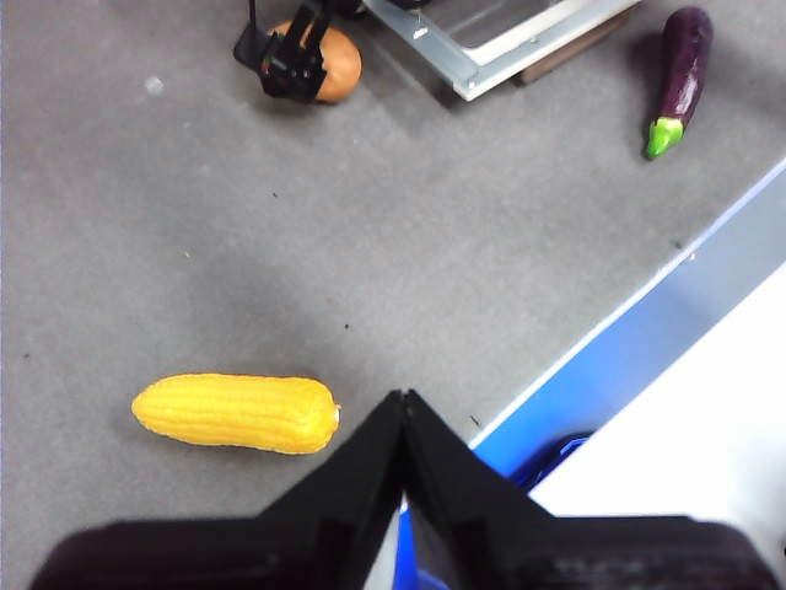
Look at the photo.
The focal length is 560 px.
Alignment to the potato at (329, 63), two components please: lateral and vertical.
A: left: 62 millimetres, then down: 89 millimetres
B: right: 62 millimetres, then up: 89 millimetres
C: left: 62 millimetres, then up: 89 millimetres
D: right: 62 millimetres, then down: 89 millimetres
C

I need the approach-axis distance from the fingertips to the yellow corn cob at (236, 414).
A: 106 millimetres
B: 58 millimetres
C: 32 millimetres
D: 194 millimetres
D

200 millimetres forward along the gripper axis — would that still leave it short of the potato at (329, 63)?
A: No
B: Yes
B

For the next grasp on the yellow corn cob at (236, 414), shift left or shift right?
A: right
B: left
B

